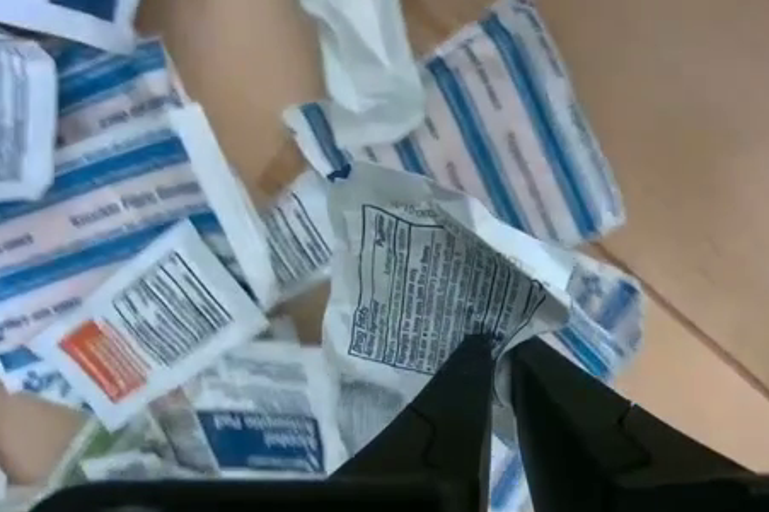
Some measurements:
### Taking the top-left corner as the origin, which would have the maximum y pixel coordinate, the white packet located at [169, 314] or the antiseptic wipe packet located at [72, 2]?
The white packet

### If a loop walks image rows from top to bottom, which of the antiseptic wipe packet located at [72, 2] or the white packet located at [169, 314] does it hit first?
The antiseptic wipe packet

